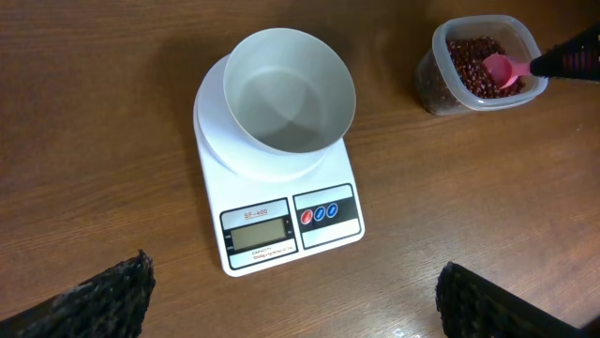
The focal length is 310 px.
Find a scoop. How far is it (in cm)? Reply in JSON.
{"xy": [504, 69], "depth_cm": 38.6}
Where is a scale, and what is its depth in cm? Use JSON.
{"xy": [286, 211], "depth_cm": 30.5}
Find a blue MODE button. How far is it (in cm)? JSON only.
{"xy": [332, 209], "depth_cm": 32.1}
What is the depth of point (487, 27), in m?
0.40
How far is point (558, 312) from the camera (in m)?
0.40
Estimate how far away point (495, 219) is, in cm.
40.6
